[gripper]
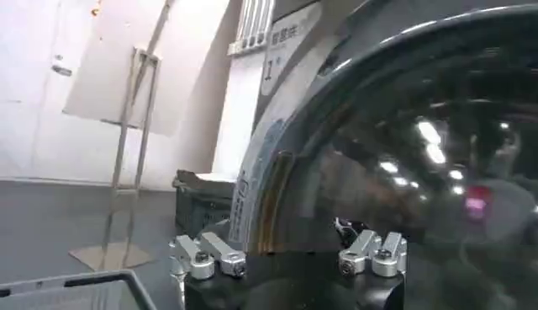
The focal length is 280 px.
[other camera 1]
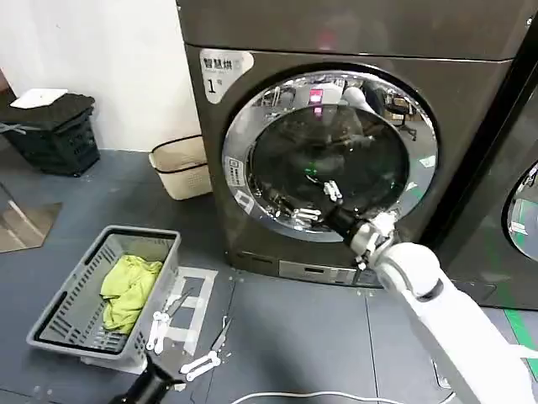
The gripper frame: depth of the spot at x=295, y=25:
0.42 m
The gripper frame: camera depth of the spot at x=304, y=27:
0.41 m
